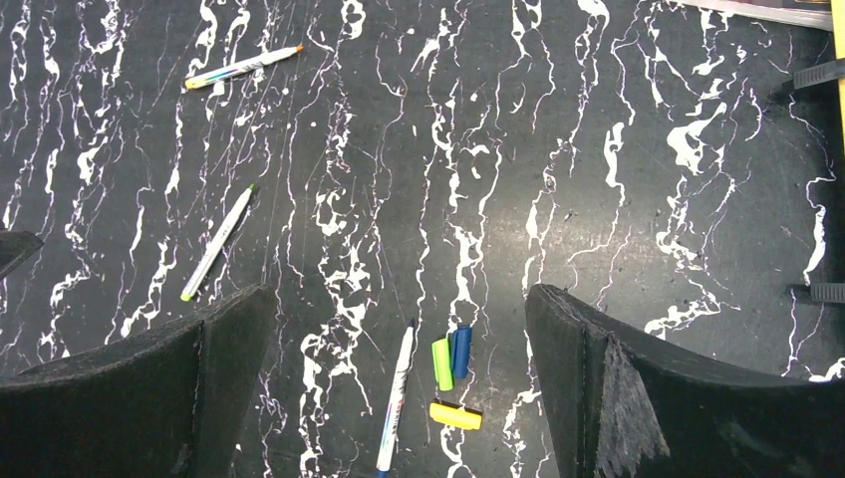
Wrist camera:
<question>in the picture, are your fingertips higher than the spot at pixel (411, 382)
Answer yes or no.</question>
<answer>yes</answer>
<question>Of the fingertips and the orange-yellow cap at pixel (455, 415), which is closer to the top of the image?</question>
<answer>the fingertips</answer>
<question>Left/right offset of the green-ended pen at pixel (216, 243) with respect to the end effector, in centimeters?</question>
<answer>left: 19.2 centimeters</answer>
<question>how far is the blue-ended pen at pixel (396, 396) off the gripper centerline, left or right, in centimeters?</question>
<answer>left: 1.3 centimeters</answer>
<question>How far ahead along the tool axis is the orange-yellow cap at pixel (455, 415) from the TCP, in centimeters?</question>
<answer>around 3.2 centimeters</answer>
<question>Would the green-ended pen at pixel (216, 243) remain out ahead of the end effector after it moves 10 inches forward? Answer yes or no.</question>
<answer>no</answer>
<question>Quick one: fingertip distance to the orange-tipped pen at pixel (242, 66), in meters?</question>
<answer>around 0.387 meters</answer>
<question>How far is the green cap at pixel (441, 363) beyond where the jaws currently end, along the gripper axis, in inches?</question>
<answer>around 2.7 inches</answer>
